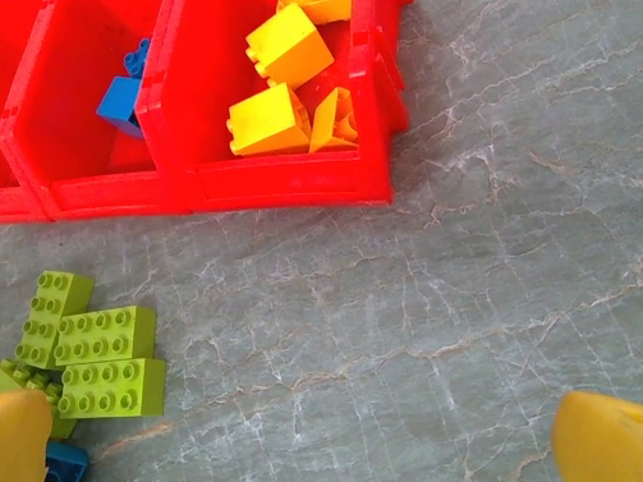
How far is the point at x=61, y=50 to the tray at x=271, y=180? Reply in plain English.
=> The point at x=61, y=50 and the tray at x=271, y=180 sit about 20.1cm from each other.
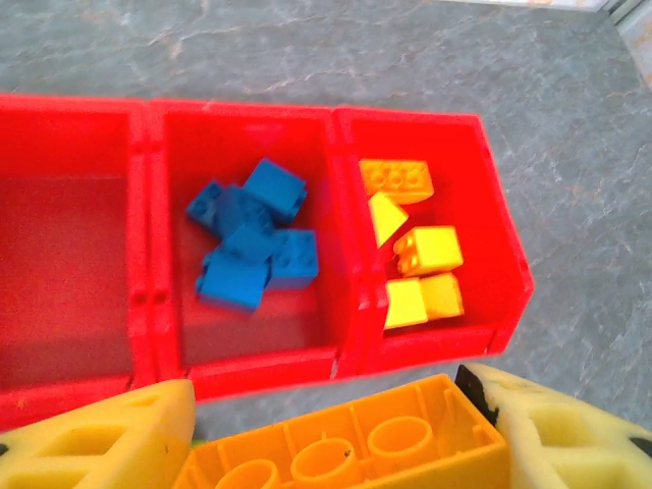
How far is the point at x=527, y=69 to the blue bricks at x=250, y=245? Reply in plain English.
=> The point at x=527, y=69 and the blue bricks at x=250, y=245 sit about 42.1cm from each other.
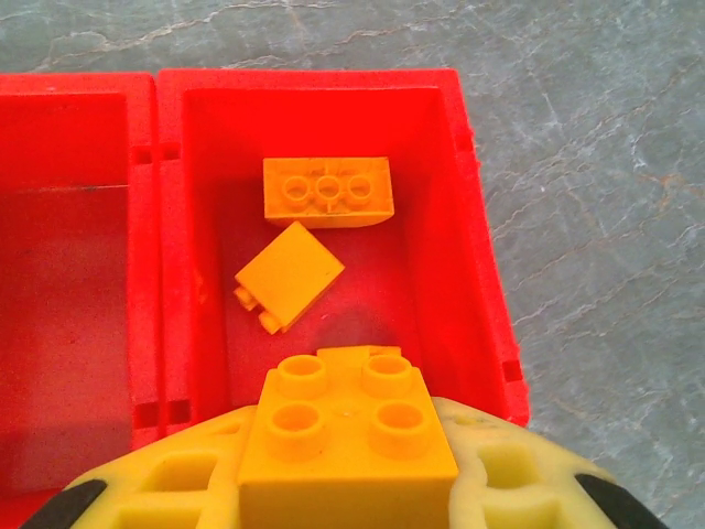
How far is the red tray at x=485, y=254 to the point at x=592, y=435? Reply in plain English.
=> The red tray at x=485, y=254 and the point at x=592, y=435 sit about 14.3cm from each other.
